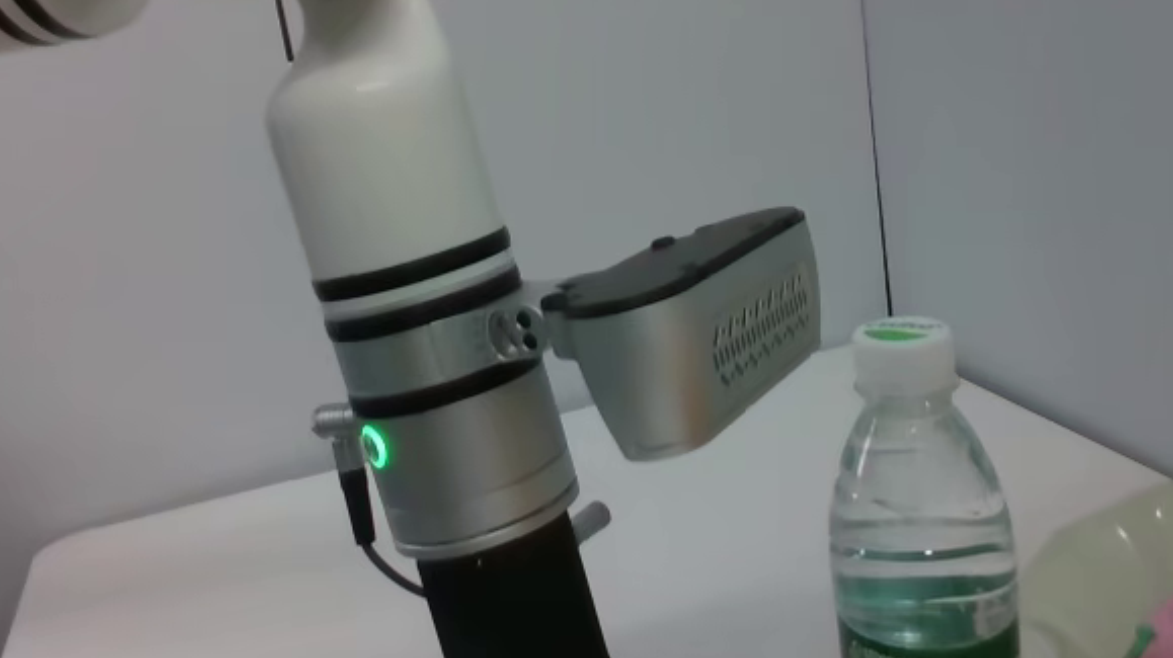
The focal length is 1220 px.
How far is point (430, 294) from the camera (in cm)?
34.4
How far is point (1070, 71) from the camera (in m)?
0.682
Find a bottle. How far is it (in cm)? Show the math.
Pixel: (924, 557)
Edges: (832, 529), (1010, 520)
Size in pixels = √((1010 - 832)² + (529 - 520)²) = 178 px
True size ≈ 5.7 cm
Depth = focal length × true size / size in pixels = 1220 × 5.7 / 178 = 39.1 cm
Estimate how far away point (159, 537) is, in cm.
76.0
